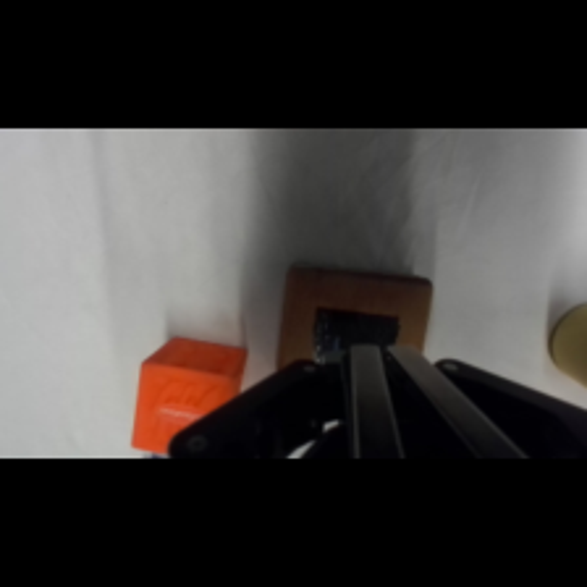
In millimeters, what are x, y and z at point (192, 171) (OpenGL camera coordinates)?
(-70, 86, -216)

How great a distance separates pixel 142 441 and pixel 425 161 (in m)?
0.257

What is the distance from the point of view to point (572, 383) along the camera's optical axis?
24.3 cm

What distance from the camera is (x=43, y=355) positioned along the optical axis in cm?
23.5

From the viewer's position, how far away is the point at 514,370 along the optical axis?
9.48 inches

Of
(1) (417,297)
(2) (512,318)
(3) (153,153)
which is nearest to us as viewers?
(1) (417,297)

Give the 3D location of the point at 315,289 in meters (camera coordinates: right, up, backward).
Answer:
(0.013, 0.005, -0.193)

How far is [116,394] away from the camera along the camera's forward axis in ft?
0.789

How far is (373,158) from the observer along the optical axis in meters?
0.216

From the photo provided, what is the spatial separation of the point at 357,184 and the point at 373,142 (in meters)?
0.029

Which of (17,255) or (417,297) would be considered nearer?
(417,297)

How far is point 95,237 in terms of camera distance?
222 mm

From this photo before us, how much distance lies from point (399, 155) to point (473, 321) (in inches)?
5.14

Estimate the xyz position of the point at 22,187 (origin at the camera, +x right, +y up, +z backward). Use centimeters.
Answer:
(-18.6, 7.6, -21.7)

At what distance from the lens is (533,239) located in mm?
226

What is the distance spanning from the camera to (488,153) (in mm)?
216

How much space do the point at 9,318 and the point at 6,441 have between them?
0.326 ft

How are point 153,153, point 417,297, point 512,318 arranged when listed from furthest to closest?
point 512,318
point 153,153
point 417,297

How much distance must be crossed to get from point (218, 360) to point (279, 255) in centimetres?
8.3

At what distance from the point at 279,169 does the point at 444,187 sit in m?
0.115

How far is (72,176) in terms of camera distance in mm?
216

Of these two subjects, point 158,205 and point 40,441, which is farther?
point 40,441
